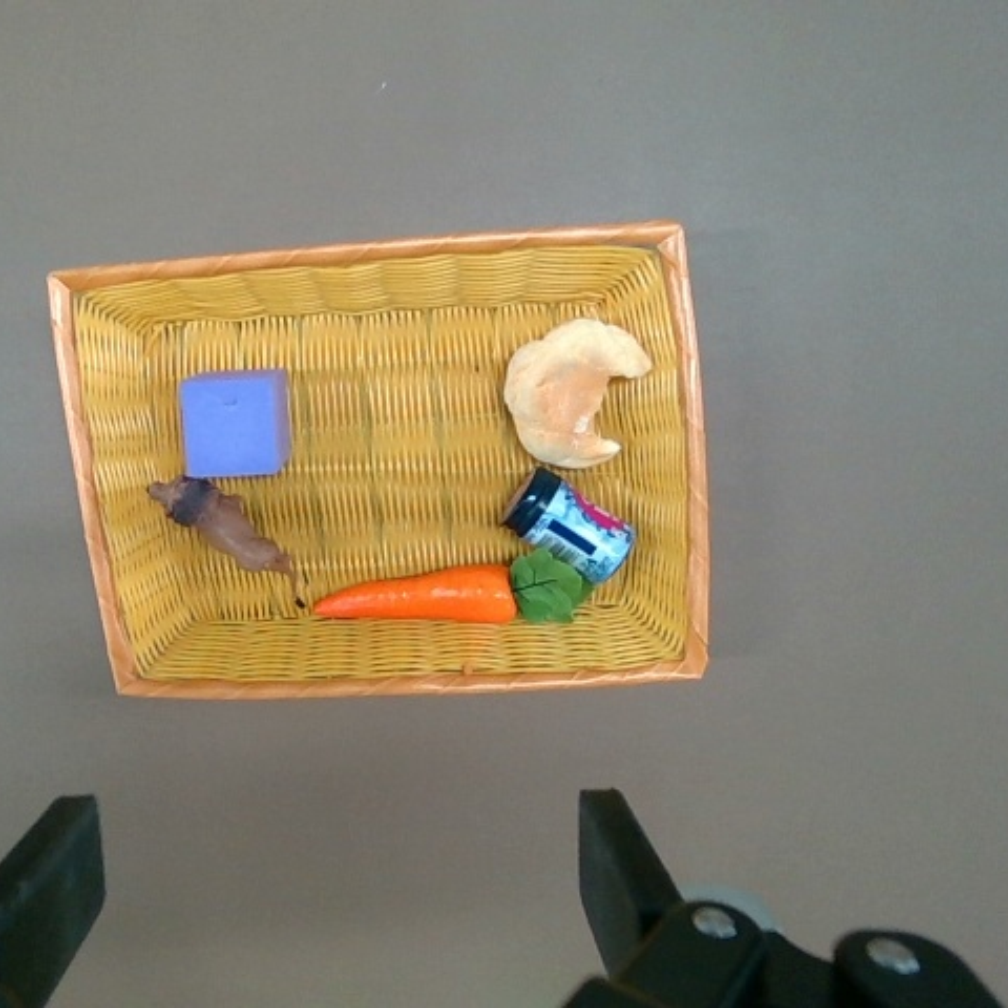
| depth at the basket (mm) | 551 |
| width of the basket in scene (mm) | 388 |
